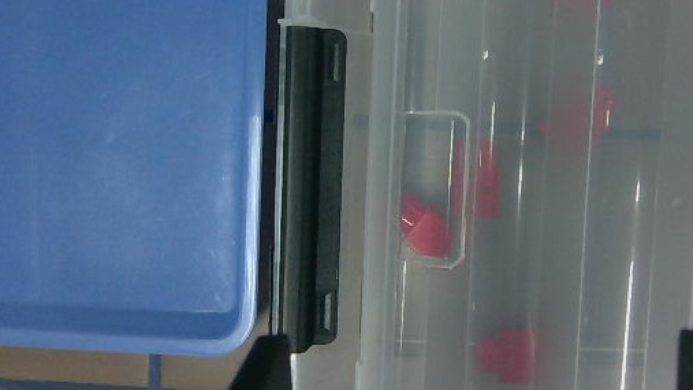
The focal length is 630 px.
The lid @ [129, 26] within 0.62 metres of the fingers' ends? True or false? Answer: true
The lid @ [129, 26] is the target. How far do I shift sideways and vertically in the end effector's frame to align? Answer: 0.257 metres to the left and 0.090 metres up
